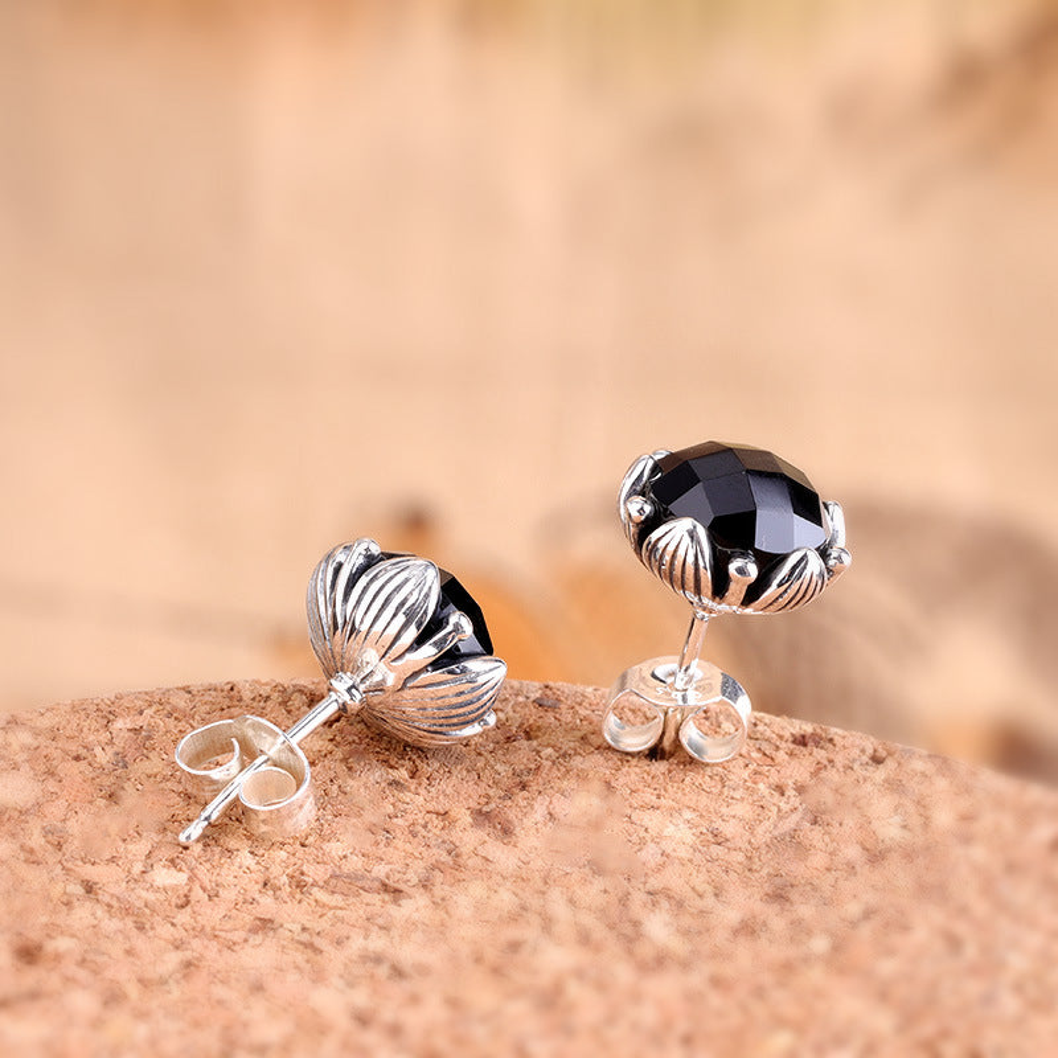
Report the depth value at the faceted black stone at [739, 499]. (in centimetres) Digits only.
8.4
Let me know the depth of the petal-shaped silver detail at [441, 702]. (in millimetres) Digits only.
86
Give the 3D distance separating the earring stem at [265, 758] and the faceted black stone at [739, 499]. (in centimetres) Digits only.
2.3
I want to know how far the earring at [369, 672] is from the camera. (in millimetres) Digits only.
86
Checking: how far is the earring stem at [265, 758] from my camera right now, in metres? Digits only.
0.086
